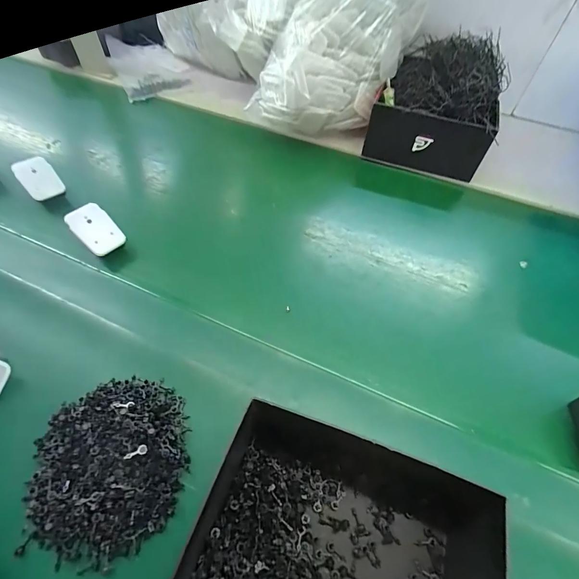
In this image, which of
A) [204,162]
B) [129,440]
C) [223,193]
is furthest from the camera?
[223,193]

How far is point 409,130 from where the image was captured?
48.5 centimetres

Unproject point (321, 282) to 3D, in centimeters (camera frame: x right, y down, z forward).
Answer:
(8.3, -1.8, 85.4)

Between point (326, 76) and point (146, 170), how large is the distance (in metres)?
0.532

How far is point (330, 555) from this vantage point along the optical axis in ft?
0.844

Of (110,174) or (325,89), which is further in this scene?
(110,174)

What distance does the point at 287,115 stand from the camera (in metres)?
0.512

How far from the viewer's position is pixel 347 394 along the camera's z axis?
0.349m

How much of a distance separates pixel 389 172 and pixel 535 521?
463 mm

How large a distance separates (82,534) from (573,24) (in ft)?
2.928

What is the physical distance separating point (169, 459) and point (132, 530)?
54 millimetres

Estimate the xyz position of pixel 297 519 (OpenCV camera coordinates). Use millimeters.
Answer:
(6, 185, 266)

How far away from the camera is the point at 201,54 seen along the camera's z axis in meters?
0.570

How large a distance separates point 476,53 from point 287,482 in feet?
1.914

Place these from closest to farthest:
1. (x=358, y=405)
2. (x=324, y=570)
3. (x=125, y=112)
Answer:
(x=324, y=570)
(x=358, y=405)
(x=125, y=112)

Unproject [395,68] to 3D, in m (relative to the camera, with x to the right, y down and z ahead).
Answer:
(0.165, -0.344, 0.513)

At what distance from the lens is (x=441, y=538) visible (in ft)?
0.867

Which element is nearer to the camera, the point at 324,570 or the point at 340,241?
the point at 324,570

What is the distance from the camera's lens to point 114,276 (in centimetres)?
40.5

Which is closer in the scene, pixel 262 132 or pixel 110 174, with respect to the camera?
pixel 262 132

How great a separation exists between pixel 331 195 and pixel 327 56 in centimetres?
24.6

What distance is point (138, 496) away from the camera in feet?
0.875

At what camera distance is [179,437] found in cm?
29.9
